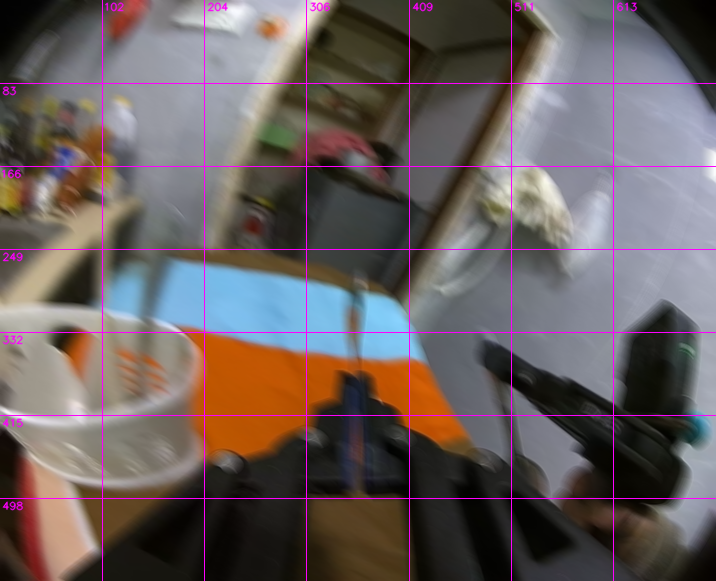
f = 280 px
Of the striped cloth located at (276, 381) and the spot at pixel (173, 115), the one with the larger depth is the spot at pixel (173, 115).
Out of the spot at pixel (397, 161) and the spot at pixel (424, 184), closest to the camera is the spot at pixel (424, 184).
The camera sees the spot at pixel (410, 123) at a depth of 58.7 inches.
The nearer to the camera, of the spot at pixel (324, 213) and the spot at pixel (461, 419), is the spot at pixel (461, 419).
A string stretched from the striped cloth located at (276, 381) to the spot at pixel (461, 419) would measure 31.0 inches.
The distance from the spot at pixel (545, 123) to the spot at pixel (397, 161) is 41.9 inches.
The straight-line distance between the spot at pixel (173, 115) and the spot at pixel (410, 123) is 61.4 inches.
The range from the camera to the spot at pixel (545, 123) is 25.0 inches.
